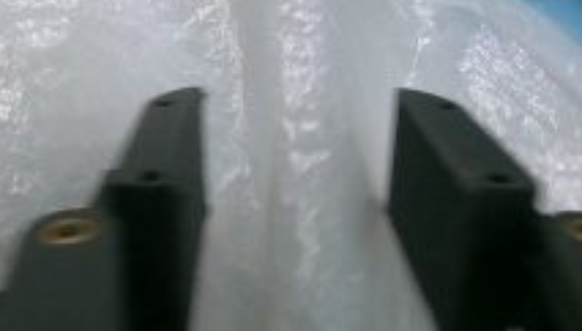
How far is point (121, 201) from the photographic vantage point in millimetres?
79

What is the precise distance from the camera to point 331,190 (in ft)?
0.378

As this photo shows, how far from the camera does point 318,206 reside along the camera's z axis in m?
0.115

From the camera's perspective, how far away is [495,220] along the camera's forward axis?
0.255ft

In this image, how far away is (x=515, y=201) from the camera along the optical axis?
0.077 metres
